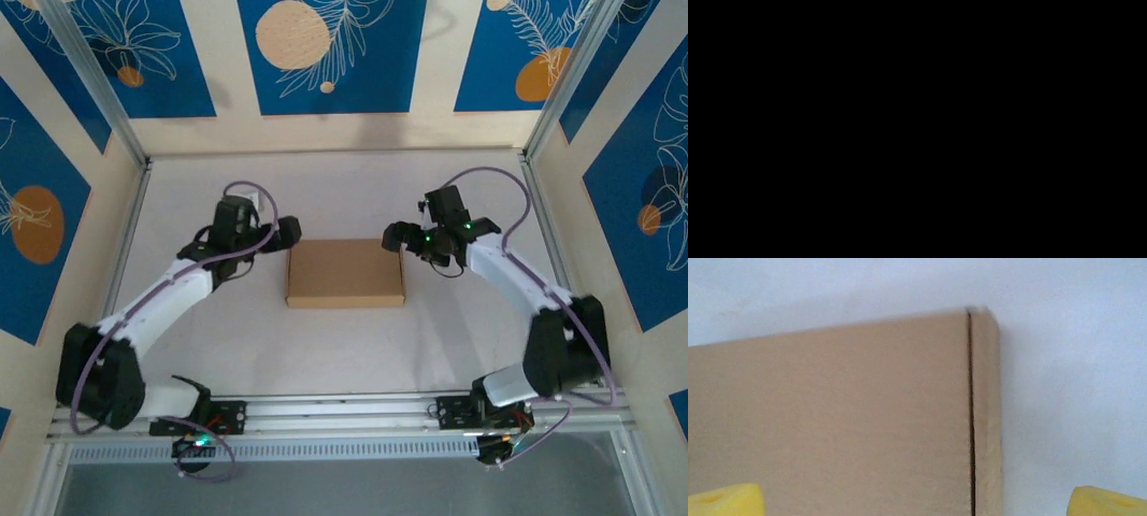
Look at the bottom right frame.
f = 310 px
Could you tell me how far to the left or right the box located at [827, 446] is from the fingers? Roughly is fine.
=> left by 6cm
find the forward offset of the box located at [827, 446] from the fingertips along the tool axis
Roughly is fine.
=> about 9cm
